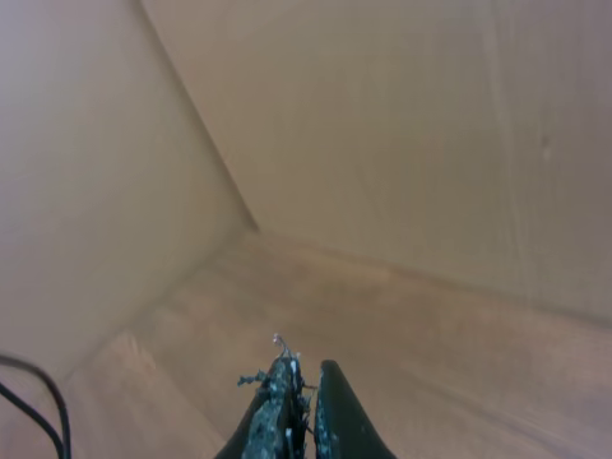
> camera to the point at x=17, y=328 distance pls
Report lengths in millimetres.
847 millimetres
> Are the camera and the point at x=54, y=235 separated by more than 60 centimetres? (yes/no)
yes
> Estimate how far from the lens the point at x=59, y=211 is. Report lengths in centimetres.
87.5 centimetres
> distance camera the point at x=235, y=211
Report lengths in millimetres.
1104 millimetres
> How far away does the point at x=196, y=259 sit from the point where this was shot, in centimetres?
106.0 centimetres
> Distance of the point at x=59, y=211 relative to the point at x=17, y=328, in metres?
0.251 metres
